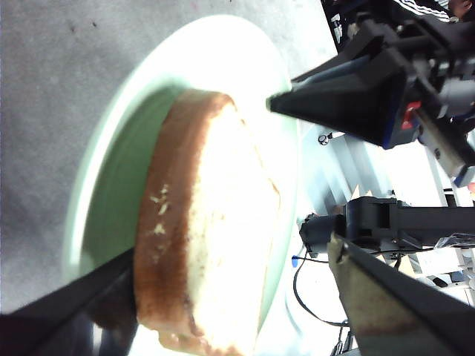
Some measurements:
The bread at 208,222 sits 3 cm from the gripper's fingertips.
Distance from the fingertips to the plate at 111,185: 6 cm.
